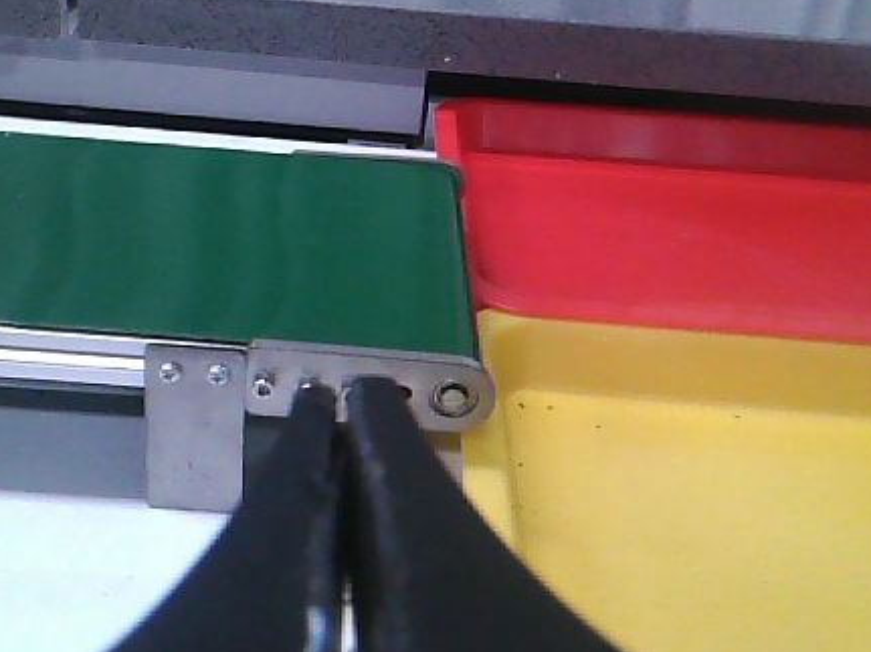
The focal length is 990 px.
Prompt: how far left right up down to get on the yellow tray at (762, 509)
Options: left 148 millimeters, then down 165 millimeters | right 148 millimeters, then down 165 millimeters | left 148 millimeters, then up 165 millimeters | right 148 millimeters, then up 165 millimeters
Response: right 148 millimeters, then down 165 millimeters

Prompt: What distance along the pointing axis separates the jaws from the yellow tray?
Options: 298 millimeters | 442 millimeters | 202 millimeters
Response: 202 millimeters

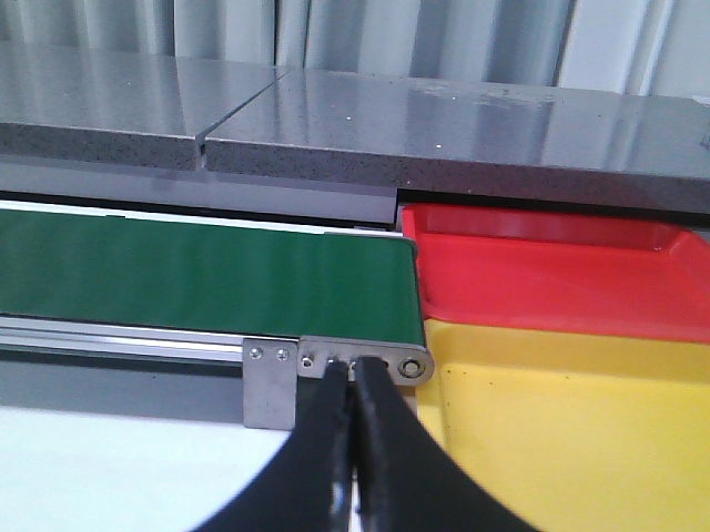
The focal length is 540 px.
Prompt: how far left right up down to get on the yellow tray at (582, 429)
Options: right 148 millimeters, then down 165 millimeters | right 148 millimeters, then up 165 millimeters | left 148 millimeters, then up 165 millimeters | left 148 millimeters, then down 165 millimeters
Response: right 148 millimeters, then down 165 millimeters

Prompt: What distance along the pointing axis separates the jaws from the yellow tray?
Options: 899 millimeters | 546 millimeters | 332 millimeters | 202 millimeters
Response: 202 millimeters

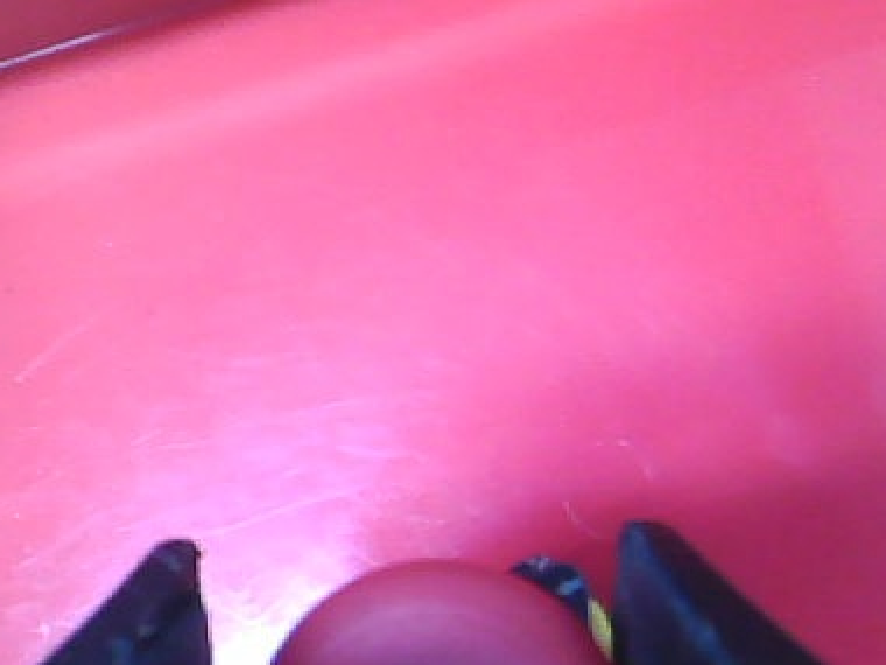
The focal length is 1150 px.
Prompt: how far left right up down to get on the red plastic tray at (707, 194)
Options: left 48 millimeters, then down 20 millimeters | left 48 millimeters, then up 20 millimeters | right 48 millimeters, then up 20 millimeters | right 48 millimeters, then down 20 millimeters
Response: right 48 millimeters, then up 20 millimeters

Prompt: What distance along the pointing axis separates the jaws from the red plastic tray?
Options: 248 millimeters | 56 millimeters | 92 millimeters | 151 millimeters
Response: 92 millimeters

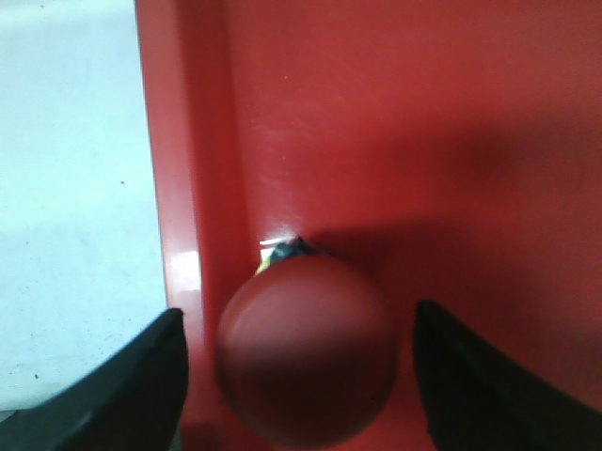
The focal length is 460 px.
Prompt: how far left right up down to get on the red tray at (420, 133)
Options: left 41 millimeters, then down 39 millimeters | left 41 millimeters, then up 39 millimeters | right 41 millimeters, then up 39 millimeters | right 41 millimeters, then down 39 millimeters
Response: right 41 millimeters, then up 39 millimeters

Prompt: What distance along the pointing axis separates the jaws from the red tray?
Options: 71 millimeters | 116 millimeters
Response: 71 millimeters

